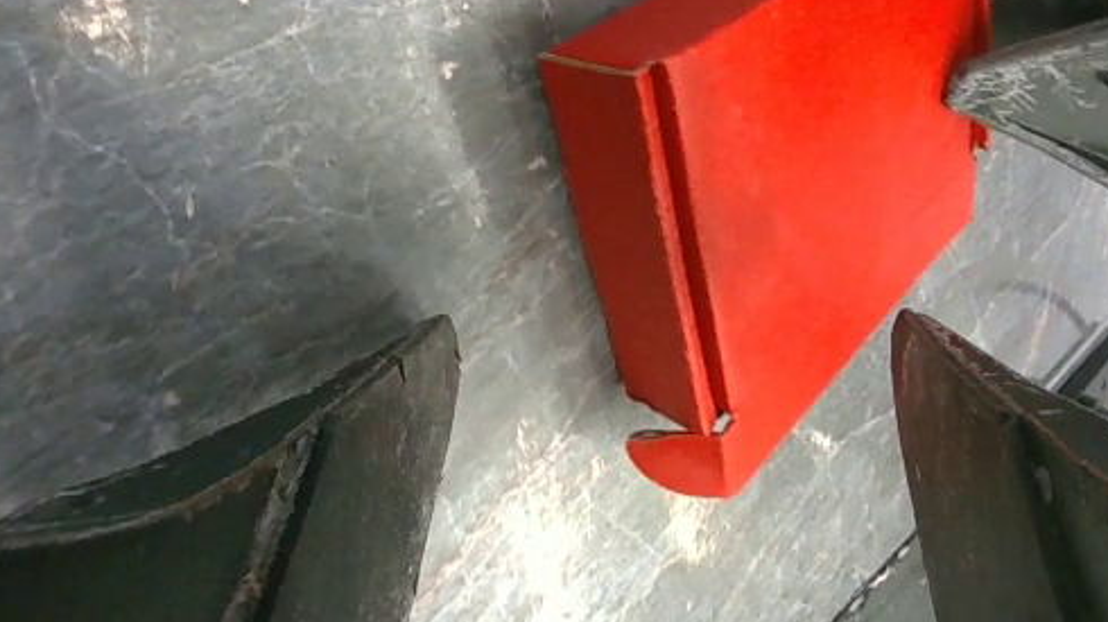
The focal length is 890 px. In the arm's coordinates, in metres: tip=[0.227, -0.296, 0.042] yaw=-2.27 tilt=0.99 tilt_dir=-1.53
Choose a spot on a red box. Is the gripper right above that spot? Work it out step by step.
Red box: pixel (772, 166)
Spot straight below the gripper: (537, 296)
Error right in the picture ≈ 0.034 m
Error up in the picture ≈ 0.023 m
Picture right, in the arm's axes = (cos(yaw), sin(yaw)) = (cos(-2.27), sin(-2.27)) = (-0.644, -0.765)
Picture up, in the arm's axes = (-sin(yaw), cos(yaw)) = (0.765, -0.644)
Move = error right × picture right + error up × picture up = 0.034 × (-0.644, -0.765) + 0.023 × (0.765, -0.644) = (-0.004, -0.041) m
New position = tip + move = (0.227, -0.296) + (-0.004, -0.041) = (0.223, -0.337) m
Length of the move = √((-0.004)² + (-0.041)²) = 0.041 m
Lined up (within 0.02 m)? 0.041 ≥ 0.02, so no
